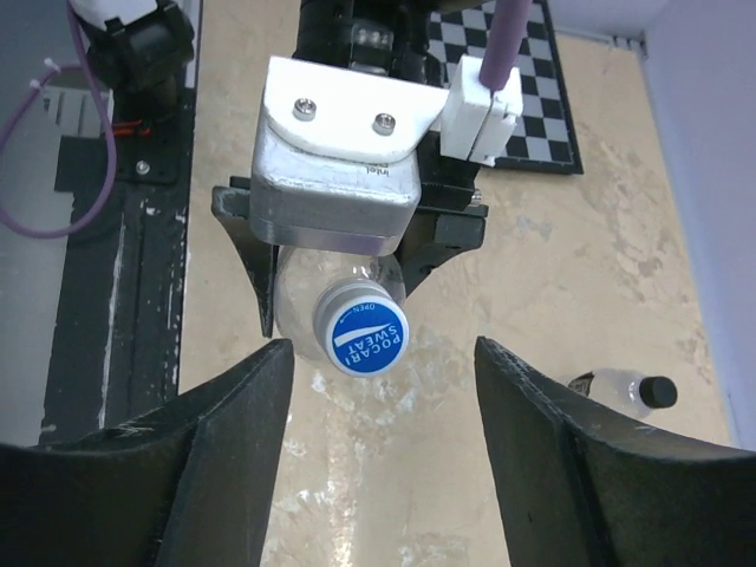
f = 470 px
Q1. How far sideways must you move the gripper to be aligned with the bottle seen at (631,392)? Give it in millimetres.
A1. Right by 239 millimetres.

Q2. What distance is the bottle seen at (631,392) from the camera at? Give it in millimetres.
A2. 450 millimetres.

